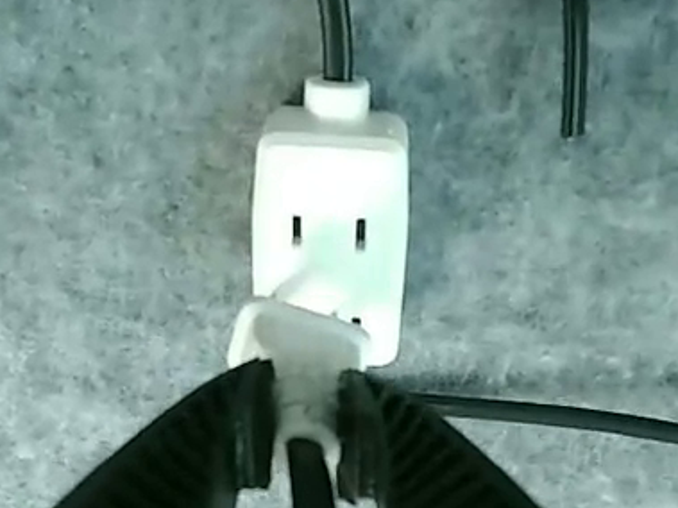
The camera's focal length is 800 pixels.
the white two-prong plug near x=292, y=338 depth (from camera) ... 14 centimetres
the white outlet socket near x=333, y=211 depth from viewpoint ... 15 centimetres
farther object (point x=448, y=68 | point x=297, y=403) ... point x=448, y=68
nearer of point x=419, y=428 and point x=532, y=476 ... point x=419, y=428
